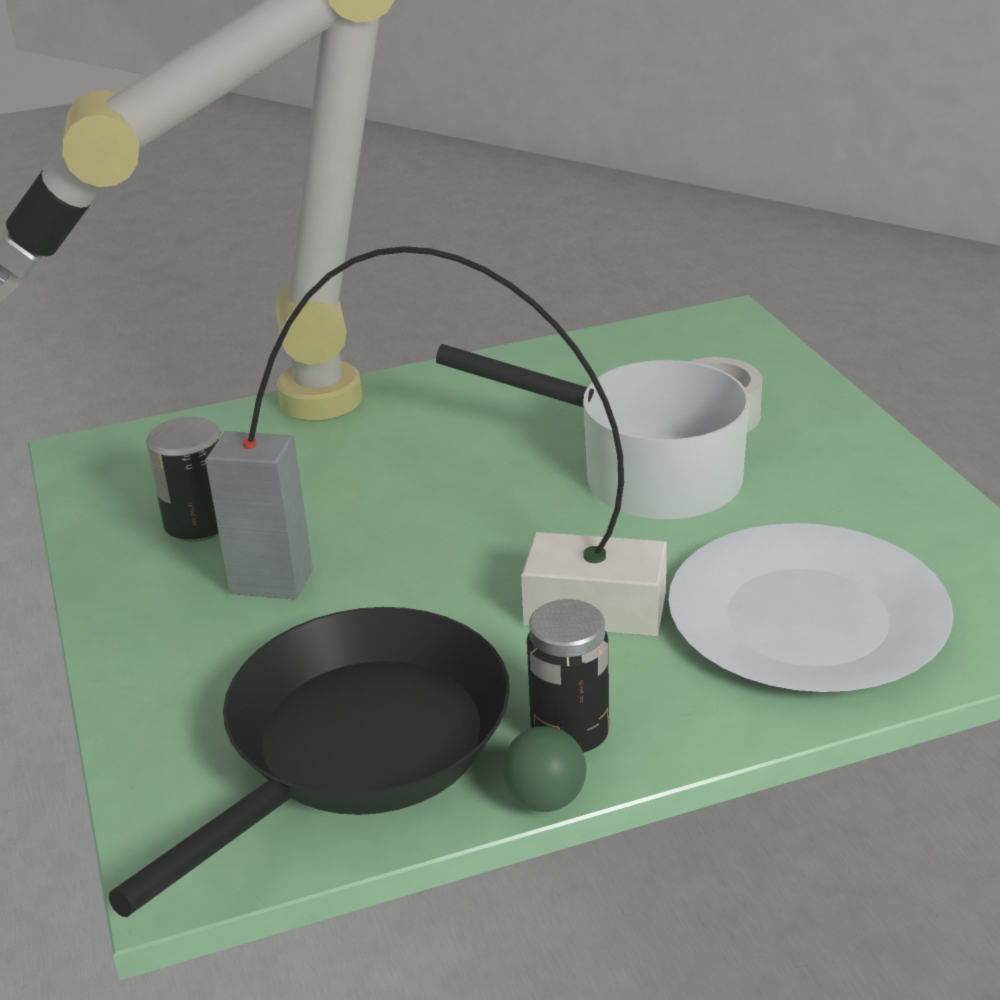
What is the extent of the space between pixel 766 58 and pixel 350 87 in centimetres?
290.3

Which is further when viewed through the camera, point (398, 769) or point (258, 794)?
point (398, 769)

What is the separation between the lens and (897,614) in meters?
1.378

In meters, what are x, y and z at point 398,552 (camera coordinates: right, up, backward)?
(-0.102, -0.053, -1.511)

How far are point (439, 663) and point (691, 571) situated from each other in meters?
0.263

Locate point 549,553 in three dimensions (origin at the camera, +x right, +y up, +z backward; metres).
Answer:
(0.046, -0.049, -1.391)

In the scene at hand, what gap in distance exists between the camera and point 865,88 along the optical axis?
4072 millimetres

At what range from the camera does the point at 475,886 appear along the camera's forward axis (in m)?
2.240

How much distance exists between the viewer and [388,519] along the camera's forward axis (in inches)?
61.50

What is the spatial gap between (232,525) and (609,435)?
38.5 centimetres

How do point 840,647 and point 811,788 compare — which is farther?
point 811,788

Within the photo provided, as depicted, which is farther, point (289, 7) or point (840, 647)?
point (289, 7)

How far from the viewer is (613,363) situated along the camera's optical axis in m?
1.826

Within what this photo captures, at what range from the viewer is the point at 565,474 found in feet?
5.312

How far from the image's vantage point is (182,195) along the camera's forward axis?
15.295 feet

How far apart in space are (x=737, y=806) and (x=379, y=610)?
3.829 ft

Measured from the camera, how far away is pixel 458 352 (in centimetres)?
160.7

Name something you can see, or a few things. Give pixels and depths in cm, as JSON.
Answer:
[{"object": "jar", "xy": [569, 670], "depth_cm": 119.5}, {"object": "can", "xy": [184, 476], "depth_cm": 149.8}]
